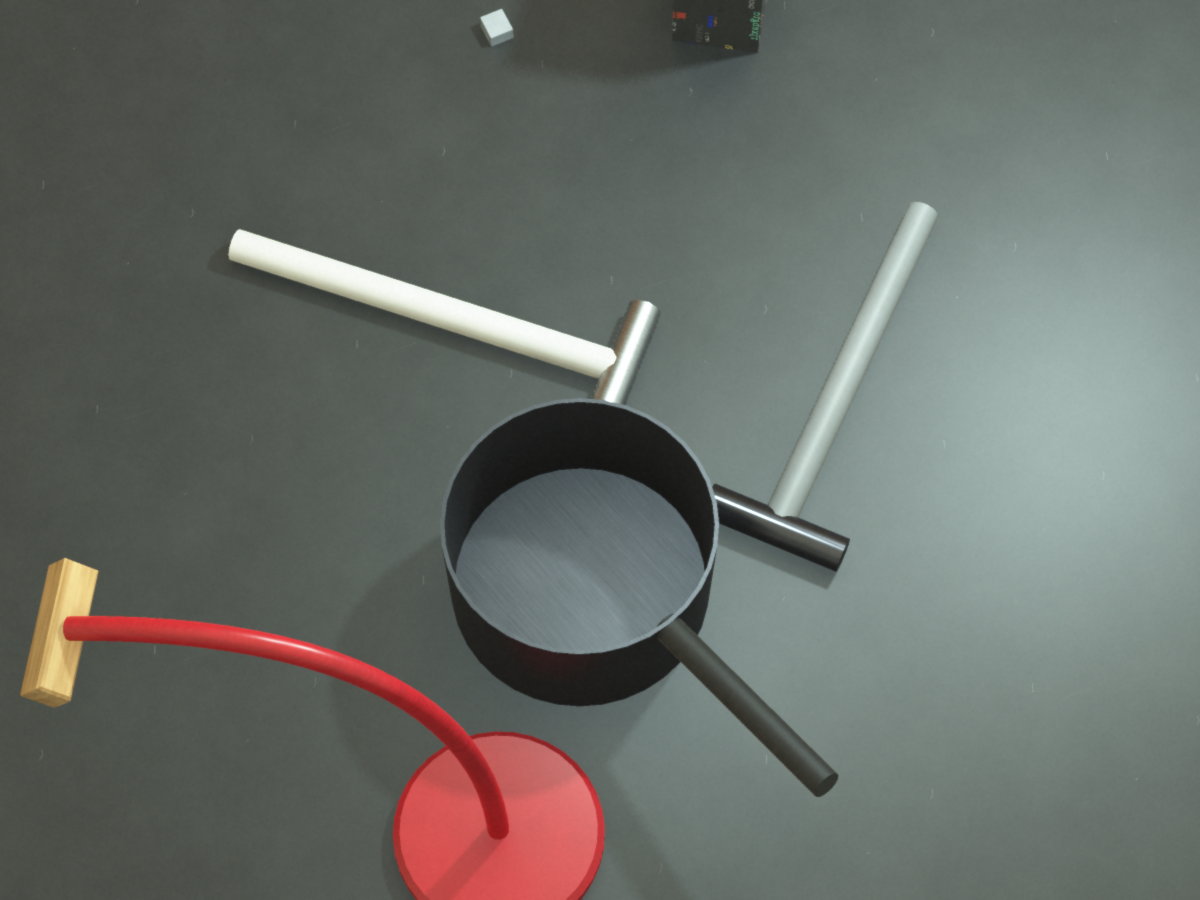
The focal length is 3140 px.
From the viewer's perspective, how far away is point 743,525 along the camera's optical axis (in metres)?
2.352

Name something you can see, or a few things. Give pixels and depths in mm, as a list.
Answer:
- pot (594, 564): 2356 mm
- block (496, 27): 2544 mm

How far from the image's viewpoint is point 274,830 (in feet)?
7.456

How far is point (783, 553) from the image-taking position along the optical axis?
2.364 meters

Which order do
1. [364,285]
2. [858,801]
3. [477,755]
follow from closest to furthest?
1. [477,755]
2. [858,801]
3. [364,285]

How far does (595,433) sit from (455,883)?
0.350 metres

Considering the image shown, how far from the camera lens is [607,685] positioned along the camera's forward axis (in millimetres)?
2276

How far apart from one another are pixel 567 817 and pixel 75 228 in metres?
0.629

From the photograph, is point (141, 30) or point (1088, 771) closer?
point (1088, 771)

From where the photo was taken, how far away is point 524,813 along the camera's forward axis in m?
2.259

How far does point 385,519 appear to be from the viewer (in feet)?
7.794

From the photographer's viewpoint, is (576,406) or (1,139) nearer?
(576,406)

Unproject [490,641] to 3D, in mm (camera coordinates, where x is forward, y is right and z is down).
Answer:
(2252, -79, 137)

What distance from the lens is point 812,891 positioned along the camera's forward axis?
2.254 meters

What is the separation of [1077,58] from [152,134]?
2.462ft

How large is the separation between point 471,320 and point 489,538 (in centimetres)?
17.6

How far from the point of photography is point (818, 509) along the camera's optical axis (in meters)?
2.380

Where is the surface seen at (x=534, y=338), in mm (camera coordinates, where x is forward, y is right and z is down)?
(2412, -50, -86)
